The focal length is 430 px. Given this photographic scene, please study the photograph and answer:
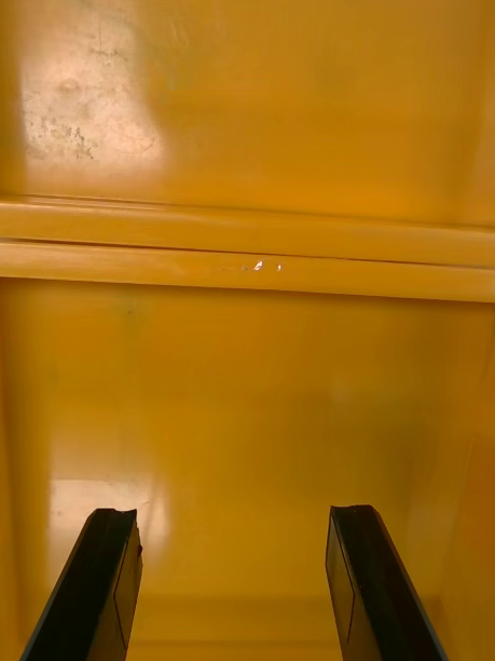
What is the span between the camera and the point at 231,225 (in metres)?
0.178

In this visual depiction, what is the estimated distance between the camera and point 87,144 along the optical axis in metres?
0.224

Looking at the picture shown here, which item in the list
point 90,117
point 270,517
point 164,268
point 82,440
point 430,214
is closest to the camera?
point 164,268

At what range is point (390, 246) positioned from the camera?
0.601 feet

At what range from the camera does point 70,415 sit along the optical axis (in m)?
0.261

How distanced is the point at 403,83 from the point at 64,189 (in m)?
0.194

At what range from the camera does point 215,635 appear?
308 millimetres

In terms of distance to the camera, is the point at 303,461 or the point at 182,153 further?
the point at 303,461

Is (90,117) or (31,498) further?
(31,498)

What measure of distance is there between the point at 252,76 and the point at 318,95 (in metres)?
0.037

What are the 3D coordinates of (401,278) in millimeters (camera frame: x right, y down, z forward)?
(68, -23, 187)

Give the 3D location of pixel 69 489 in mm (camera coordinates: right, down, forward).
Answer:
(-116, 103, 274)

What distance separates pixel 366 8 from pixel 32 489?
34.2 centimetres

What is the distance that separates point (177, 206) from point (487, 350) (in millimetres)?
209

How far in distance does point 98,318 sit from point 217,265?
10.2 cm

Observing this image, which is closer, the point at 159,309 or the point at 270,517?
the point at 159,309

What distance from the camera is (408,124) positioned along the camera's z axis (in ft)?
0.759

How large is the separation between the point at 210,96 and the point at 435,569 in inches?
13.45

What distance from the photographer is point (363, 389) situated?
10.54 inches

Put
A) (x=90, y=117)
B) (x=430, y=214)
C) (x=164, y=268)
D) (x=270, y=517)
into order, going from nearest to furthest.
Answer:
(x=164, y=268)
(x=90, y=117)
(x=430, y=214)
(x=270, y=517)

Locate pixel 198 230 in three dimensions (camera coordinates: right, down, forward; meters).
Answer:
(-0.020, -0.042, 0.178)

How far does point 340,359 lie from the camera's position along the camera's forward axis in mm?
262

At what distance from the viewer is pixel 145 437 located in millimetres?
267
